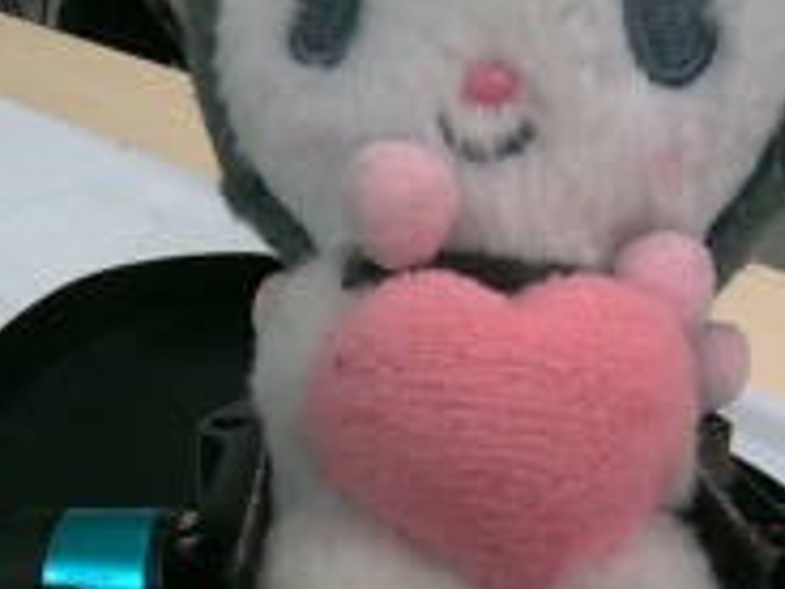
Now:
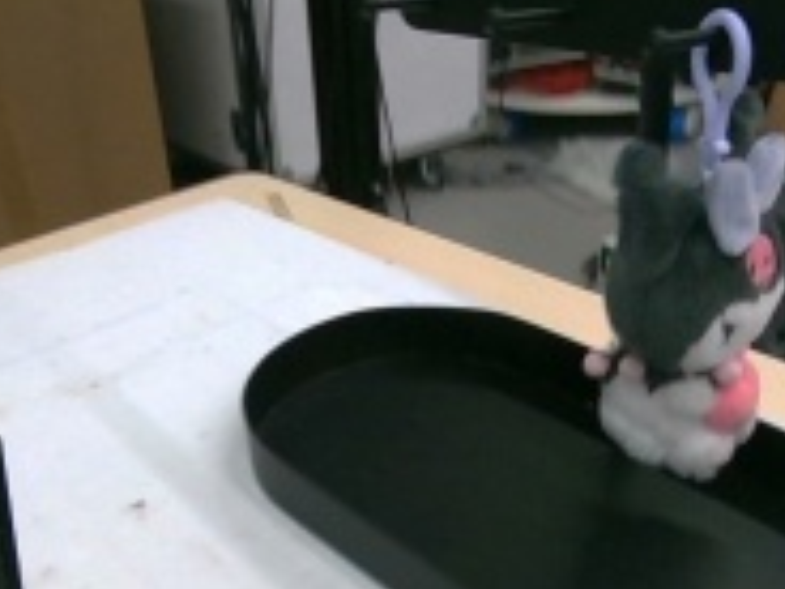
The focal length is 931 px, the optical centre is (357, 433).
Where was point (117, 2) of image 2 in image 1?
out of view
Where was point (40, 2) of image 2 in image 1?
out of view
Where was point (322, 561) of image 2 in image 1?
out of view
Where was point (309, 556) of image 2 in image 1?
out of view
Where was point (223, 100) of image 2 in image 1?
out of view
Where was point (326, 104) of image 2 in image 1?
out of view
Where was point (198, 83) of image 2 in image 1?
out of view
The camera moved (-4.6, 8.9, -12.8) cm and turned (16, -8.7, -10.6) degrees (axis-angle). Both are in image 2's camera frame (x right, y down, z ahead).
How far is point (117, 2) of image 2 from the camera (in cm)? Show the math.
Match in image 1: out of view, so can't triangulate
Depth: about 188.7 cm
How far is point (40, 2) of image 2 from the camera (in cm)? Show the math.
Match in image 1: out of view, so can't triangulate
Depth: about 180.3 cm
